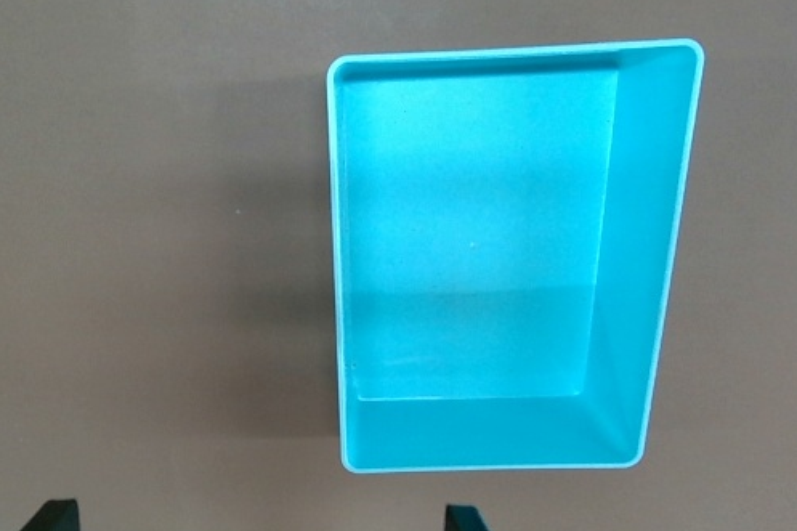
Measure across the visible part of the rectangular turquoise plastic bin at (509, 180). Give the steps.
Actual size ≈ 25.8 cm
Edge pixels: (336, 264), (672, 252)
Size in the image = √((672 − 336)² + (264 − 252)²) = 336 px
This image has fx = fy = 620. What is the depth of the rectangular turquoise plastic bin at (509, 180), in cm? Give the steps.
Distance from the camera = focal length × actual size / size in the image = 620 × 25.8 / 336 = 47.6 cm
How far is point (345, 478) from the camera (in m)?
0.627
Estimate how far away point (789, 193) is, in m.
0.513
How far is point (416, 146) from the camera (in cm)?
51.4
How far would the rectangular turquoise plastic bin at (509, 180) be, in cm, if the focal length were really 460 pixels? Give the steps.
Distance from the camera = focal length × actual size / size in the image = 460 × 25.8 / 336 = 35.3 cm
